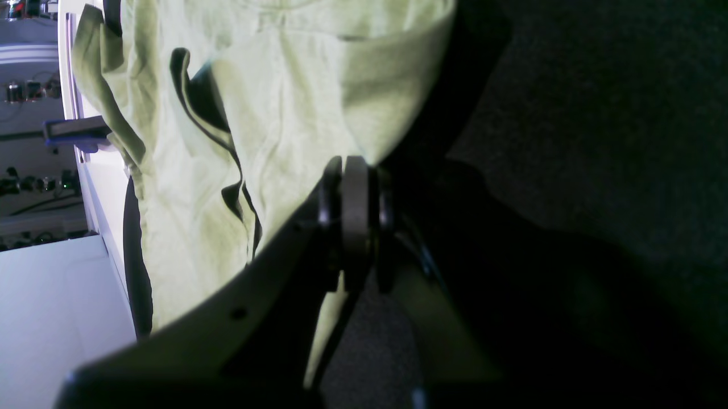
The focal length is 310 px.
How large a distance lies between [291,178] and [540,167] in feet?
0.332

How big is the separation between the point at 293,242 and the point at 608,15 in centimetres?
8.9

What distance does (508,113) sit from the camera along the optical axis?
0.283 feet

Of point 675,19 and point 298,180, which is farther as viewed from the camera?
point 298,180

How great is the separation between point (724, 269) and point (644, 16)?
54mm

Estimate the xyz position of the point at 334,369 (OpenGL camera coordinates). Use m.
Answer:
(-0.016, -0.087, -0.164)

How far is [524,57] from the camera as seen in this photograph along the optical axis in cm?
8.1

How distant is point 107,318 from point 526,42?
99.0cm

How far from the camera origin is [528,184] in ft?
0.280

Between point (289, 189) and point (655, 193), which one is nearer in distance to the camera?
point (655, 193)

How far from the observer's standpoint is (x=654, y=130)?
0.216ft

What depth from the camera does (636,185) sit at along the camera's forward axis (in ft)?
0.227

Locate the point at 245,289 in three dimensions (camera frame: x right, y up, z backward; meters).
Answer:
(-0.024, -0.017, -0.064)

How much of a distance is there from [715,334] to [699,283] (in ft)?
0.036

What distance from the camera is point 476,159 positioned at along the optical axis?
3.73 inches

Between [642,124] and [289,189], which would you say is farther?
[289,189]

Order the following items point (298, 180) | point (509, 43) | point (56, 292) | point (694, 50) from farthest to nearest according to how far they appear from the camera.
point (56, 292), point (298, 180), point (509, 43), point (694, 50)

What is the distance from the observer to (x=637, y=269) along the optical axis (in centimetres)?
7.1

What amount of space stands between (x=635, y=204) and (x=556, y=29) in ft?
0.149

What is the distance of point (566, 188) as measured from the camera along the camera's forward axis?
7.9 cm

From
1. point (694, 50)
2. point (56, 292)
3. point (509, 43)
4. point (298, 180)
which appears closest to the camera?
point (694, 50)

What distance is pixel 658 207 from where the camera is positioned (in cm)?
6.7

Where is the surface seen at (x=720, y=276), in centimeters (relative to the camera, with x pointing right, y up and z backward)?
(7.2, -1.4, -6.2)
